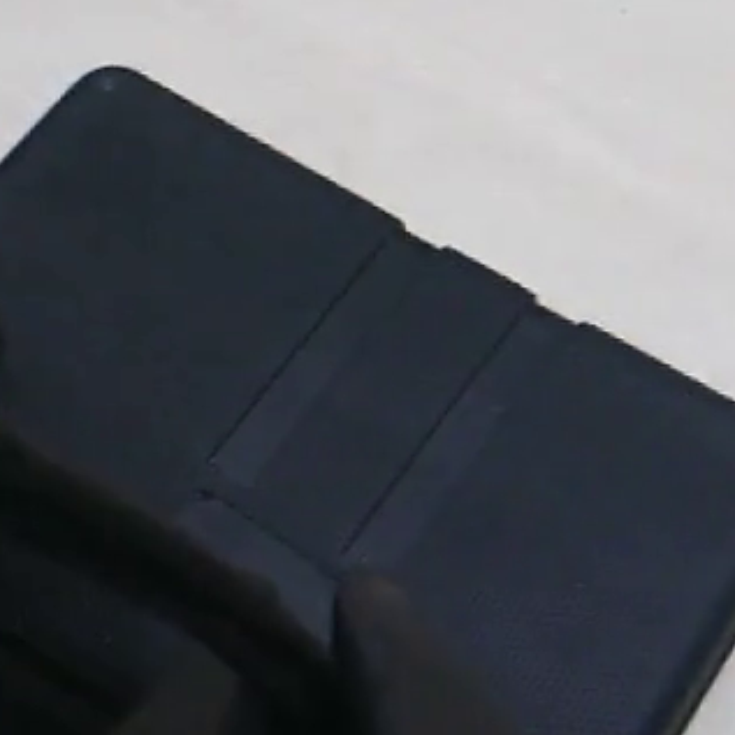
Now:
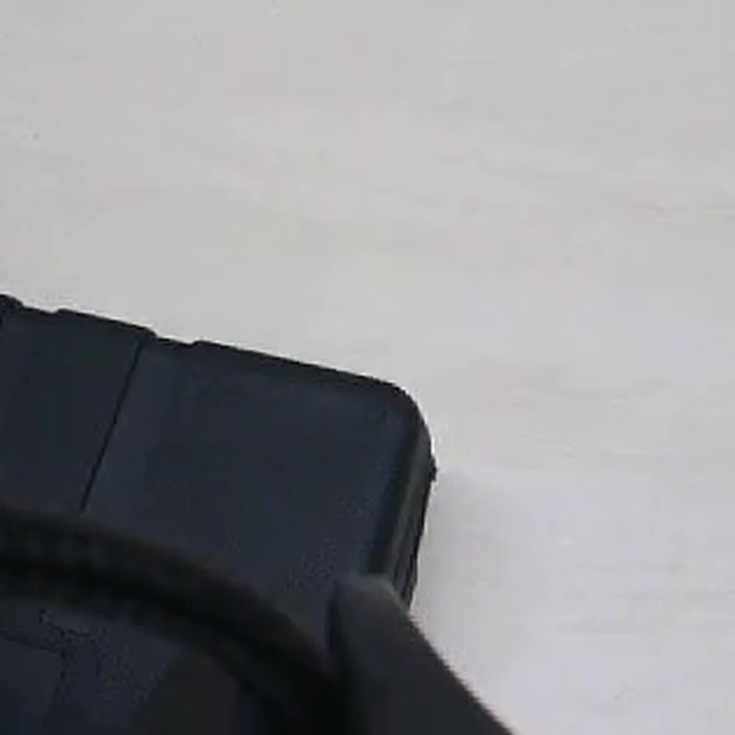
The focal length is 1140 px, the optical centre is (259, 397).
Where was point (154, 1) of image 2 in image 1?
out of view
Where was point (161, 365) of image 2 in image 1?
[535, 339]
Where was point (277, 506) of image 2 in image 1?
[626, 522]
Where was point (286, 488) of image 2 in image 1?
[641, 506]
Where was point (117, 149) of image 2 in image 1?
[503, 109]
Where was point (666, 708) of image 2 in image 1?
out of view
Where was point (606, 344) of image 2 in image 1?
out of view
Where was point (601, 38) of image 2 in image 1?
out of view
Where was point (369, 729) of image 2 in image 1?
on the gripper
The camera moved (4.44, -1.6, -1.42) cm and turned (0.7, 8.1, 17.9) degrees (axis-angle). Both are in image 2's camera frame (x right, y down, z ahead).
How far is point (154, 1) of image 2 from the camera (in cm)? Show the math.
In image 1: out of view, so can't triangulate
Depth ≈ 42.3 cm
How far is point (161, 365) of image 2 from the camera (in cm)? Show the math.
In image 1: (535, 339)
Lens distortion: small
Corrected for the turn = (535, 339) rotated by (-0.7, -8.1, -17.9) degrees = (343, 298)
Shift in x = 343 - 161 = 182 px
Pixels from centre = 343 - 259 = 84 px
Depth = (focal length · move right - pixels from centre · move ahead) / shift = (1140 · 4.44 - 84 · (-1.42)) / 182 = (5061.6 - (-119.28)) / 182 = 5180.88 / 182 = 28.5 cm
